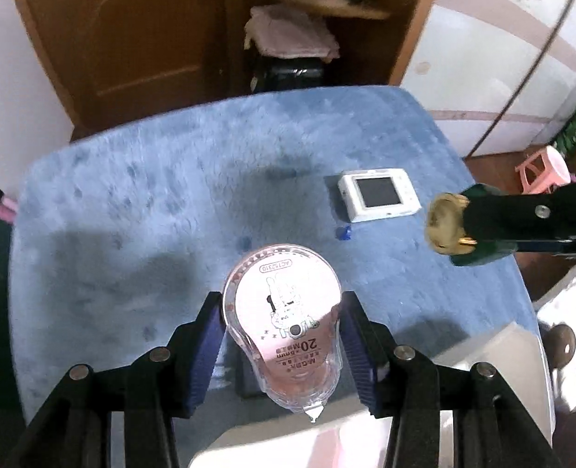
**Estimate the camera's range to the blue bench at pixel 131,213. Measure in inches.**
About 11.2in.

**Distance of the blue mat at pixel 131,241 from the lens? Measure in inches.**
About 10.7in.

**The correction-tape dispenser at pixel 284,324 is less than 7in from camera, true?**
Yes.

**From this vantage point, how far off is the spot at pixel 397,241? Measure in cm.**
About 30.0cm.

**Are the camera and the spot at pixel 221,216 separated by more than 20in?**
No.

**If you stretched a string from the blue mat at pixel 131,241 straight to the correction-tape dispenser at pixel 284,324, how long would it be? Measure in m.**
About 0.238m.

